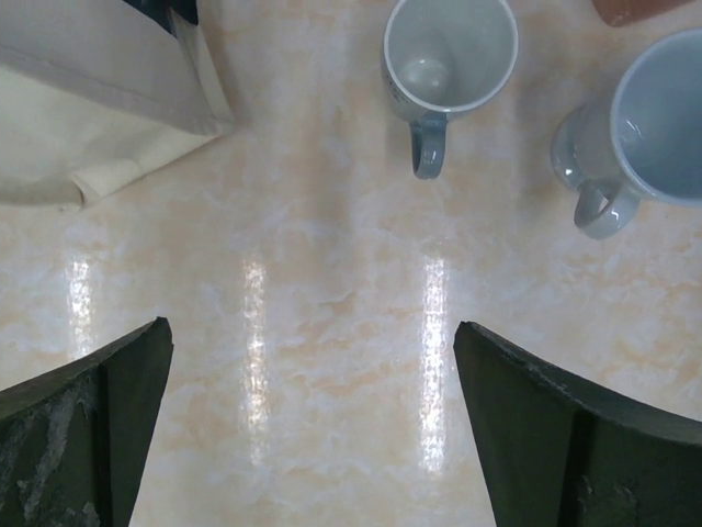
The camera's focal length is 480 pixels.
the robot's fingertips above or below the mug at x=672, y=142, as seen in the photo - Below.
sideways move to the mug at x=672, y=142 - Right 21.6 cm.
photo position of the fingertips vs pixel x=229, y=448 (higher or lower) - Higher.
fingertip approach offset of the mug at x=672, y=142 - 16.1 cm.
